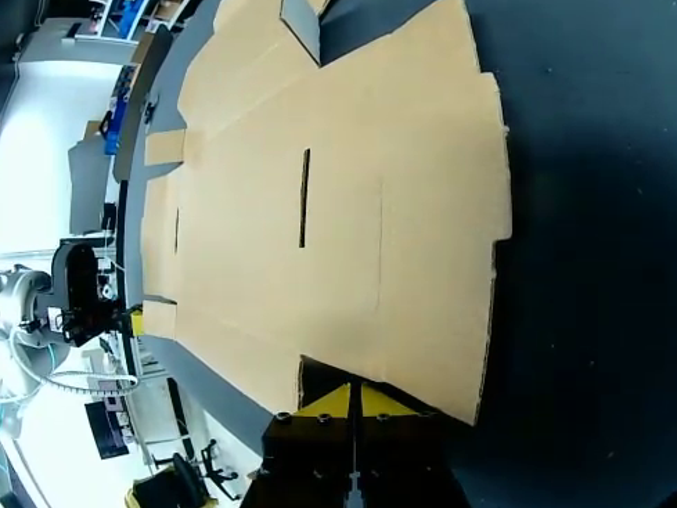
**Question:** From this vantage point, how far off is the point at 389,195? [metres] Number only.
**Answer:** 0.094

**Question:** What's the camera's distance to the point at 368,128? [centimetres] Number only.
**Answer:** 10.3

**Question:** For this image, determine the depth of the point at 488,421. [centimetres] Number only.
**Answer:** 7.0

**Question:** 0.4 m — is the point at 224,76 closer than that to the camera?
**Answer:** Yes

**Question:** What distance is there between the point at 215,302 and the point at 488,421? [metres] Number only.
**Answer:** 0.180

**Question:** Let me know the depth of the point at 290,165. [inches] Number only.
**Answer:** 5.4

